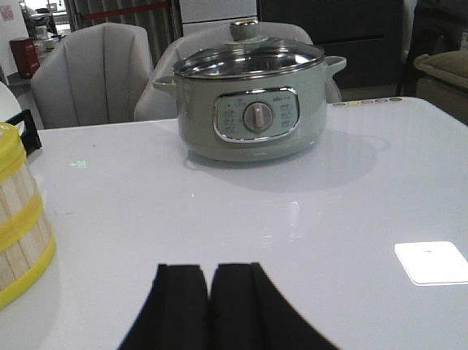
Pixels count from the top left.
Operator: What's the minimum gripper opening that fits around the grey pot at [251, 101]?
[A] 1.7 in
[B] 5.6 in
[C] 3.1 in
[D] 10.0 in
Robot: D
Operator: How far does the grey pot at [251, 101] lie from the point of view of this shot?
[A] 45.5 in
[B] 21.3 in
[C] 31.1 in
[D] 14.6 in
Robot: B
